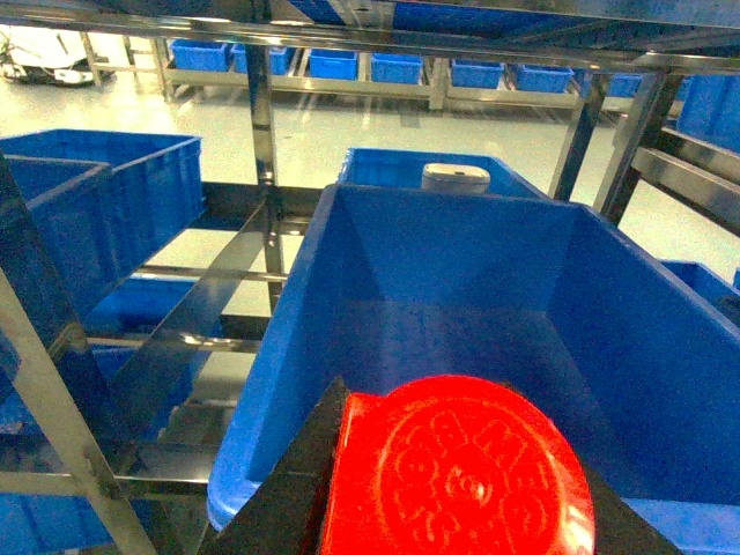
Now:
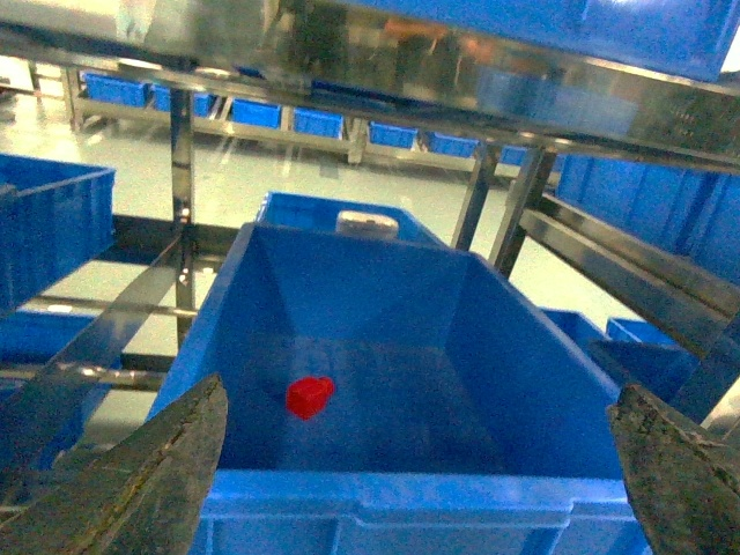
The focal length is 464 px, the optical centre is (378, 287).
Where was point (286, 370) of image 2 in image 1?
[376, 340]
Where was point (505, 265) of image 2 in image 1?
[613, 213]
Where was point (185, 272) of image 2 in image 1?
[273, 235]
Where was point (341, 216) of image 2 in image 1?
[427, 170]
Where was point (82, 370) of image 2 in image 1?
[184, 338]
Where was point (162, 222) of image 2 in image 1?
[248, 187]
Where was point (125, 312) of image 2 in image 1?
[220, 278]
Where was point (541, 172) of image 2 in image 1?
[661, 102]
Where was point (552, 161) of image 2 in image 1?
[676, 87]
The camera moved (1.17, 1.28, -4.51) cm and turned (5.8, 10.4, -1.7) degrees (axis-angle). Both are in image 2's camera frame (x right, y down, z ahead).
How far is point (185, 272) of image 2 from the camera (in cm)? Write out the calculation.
Same point in image 1: (273, 235)
Lens distortion: small
Without the rotation = (273, 235) rotated by (-5.8, -10.4, 1.7) degrees = (182, 276)
Shift in y = 276 - 272 = 4 px, too small to triangulate
Estimated depth ~ 104.3 cm
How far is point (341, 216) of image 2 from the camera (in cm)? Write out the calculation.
Same point in image 1: (427, 170)
Lens distortion: small
Without the rotation = (427, 170) rotated by (-5.8, -10.4, 1.7) degrees = (345, 219)
Shift in x = 345 - 341 = 4 px, too small to triangulate
Estimated depth ~ 96.4 cm
